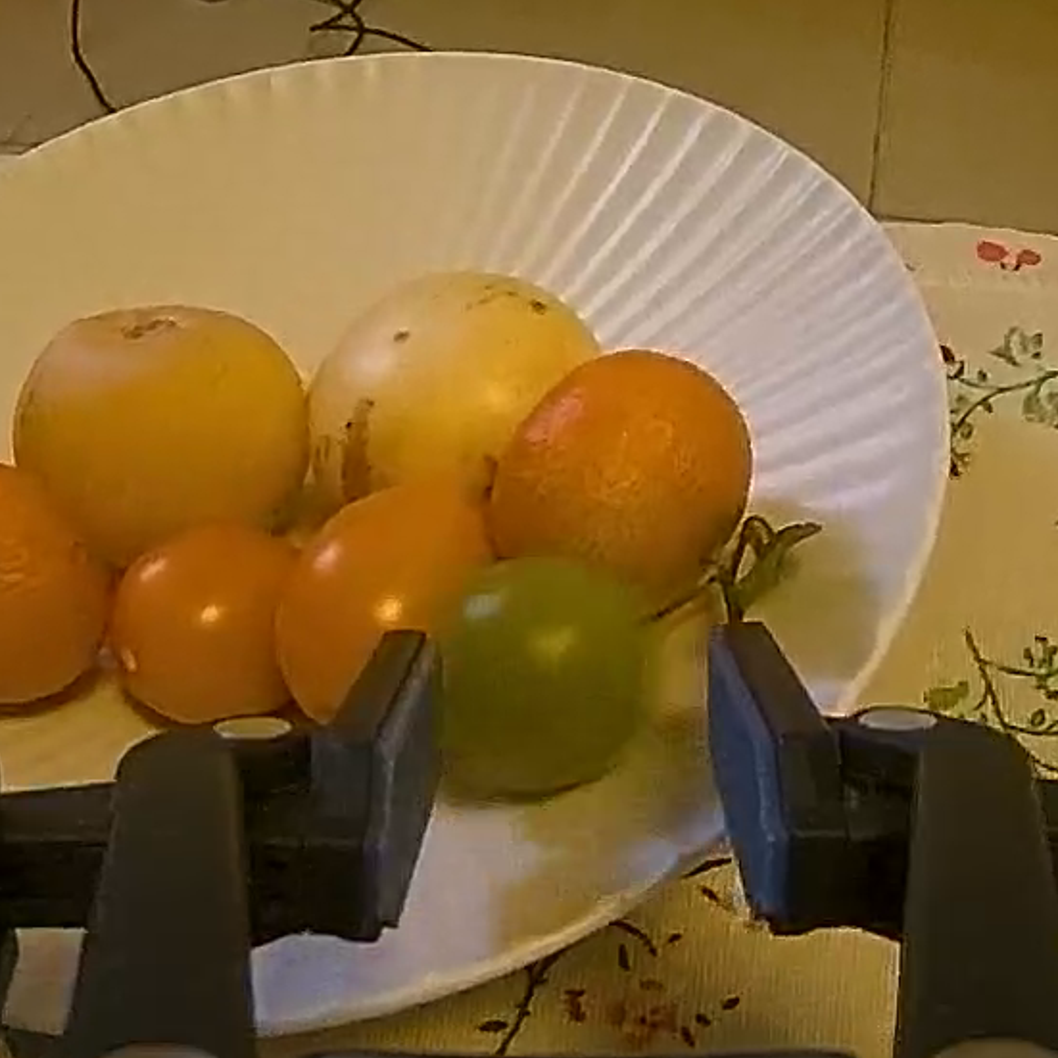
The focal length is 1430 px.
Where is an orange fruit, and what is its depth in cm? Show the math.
Position in the image: (634, 463)
Edges: (516, 432), (743, 510)
Size in the image = √((743 - 516)² + (510 - 432)²) = 240 px
Real size ≈ 3.2 cm
Depth = focal length × real size / size in the image = 1430 × 3.2 / 240 = 19.1 cm
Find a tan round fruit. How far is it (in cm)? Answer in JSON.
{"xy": [164, 419], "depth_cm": 21.7}
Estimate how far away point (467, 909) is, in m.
0.15
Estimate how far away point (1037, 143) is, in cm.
87.8
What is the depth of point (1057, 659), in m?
0.22
